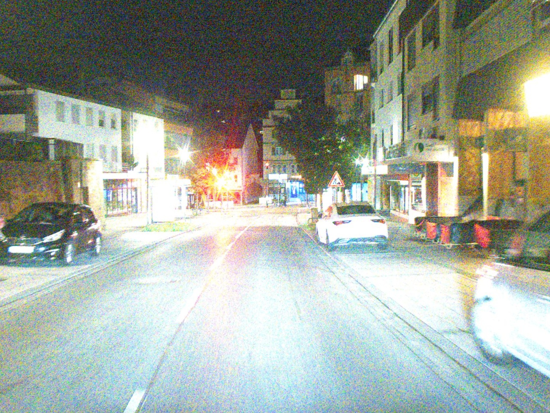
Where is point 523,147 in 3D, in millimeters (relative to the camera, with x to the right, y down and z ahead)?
(6782, -1528, 17783)

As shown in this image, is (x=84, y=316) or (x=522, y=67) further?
(x=522, y=67)

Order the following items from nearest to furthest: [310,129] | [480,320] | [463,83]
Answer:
[480,320], [463,83], [310,129]

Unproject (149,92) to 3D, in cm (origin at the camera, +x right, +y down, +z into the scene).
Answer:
(-1444, -1244, 7373)

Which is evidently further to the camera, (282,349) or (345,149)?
(345,149)

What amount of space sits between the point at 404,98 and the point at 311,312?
89.3 feet

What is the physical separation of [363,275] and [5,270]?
26.4 feet

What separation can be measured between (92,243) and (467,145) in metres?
15.0

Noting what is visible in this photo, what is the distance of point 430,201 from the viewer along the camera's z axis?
31.3 meters

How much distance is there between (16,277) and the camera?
1350 centimetres

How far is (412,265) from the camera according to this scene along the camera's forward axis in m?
15.3

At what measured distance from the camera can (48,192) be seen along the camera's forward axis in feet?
85.8

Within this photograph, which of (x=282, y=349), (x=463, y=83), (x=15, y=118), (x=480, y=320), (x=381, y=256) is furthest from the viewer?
(x=15, y=118)

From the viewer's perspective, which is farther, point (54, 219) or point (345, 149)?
point (345, 149)

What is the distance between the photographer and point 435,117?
1105 inches

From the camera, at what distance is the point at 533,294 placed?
5.40 meters

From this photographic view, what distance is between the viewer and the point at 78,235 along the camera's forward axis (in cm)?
1635

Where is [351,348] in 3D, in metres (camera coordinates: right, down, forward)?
(0.83, 1.48, 7.09)

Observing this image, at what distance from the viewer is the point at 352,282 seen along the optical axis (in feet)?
43.5

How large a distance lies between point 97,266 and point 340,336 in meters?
9.95

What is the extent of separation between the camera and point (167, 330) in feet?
25.6

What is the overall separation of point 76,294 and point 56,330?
11.0 ft

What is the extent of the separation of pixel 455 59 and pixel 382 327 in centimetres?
1937
